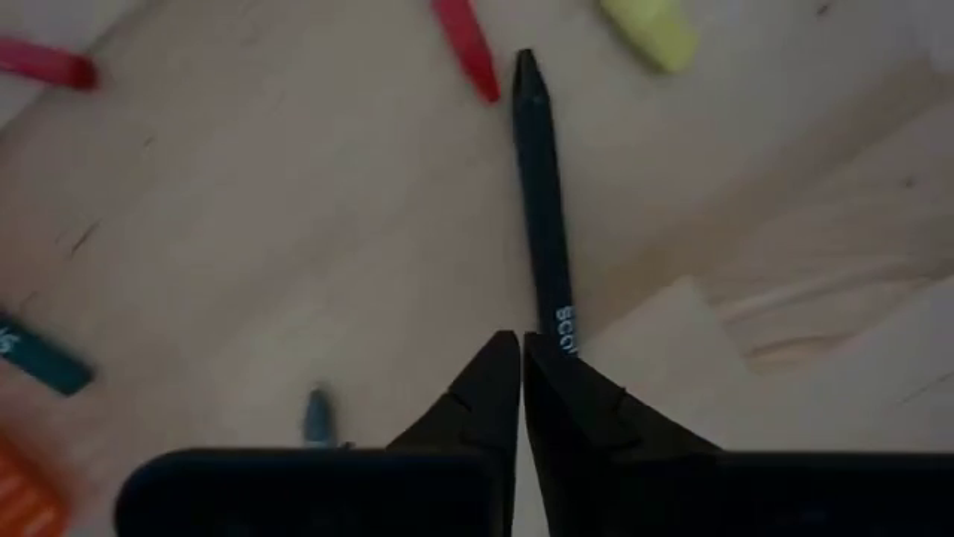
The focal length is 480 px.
Which way along the image's horizontal axis does the green pen at (27, 351) need to go to meet the black pen at (534, 139)? Pick left or right.
[1] right
[2] left
[1]
Pick up or down. In the frame, which way is the black pen at (534, 139) from the green pen at (27, 351)?
[1] up
[2] down
[1]
Does pushing the gripper 1 cm ahead make its fingertips overshoot the black pen at (534, 139)?
[1] Yes
[2] No
[2]
